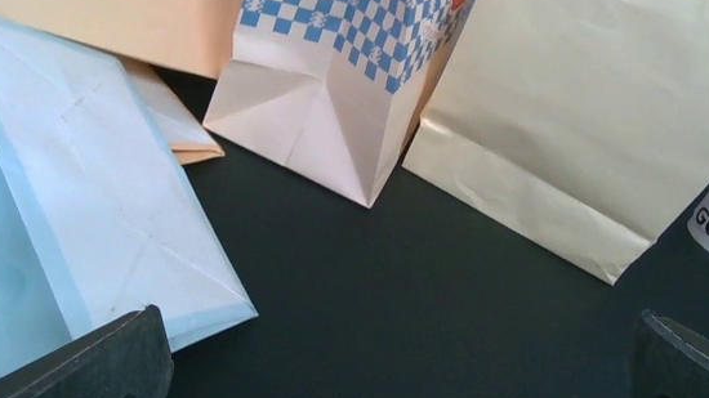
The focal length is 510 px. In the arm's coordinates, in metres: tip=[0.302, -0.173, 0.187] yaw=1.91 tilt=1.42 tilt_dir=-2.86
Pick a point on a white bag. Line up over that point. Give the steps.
White bag: at (633, 40)
Spot straight below the gripper: below the image
Offset right in the image ≈ 0.156 m
Offset up in the image ≈ 0.263 m
Image right, in the arm's axes = (cos(yaw), sin(yaw)) = (cos(1.91), sin(1.91)) = (-0.333, 0.943)
Image up, in the arm's axes = (-sin(yaw), cos(yaw)) = (-0.943, -0.333)
Move = offset right * image right + offset up * image up = 0.156 * (-0.333, 0.943) + 0.263 * (-0.943, -0.333) = (-0.300, 0.060) m
Goal = tip + move = (0.302, -0.173) + (-0.300, 0.060) = (0.002, -0.113) m
Length of the move = sqrt((-0.300)^2 + 0.060^2) = 0.306 m
Lined up before the move (within 0.02 m)? 0.306 >= 0.02, so no
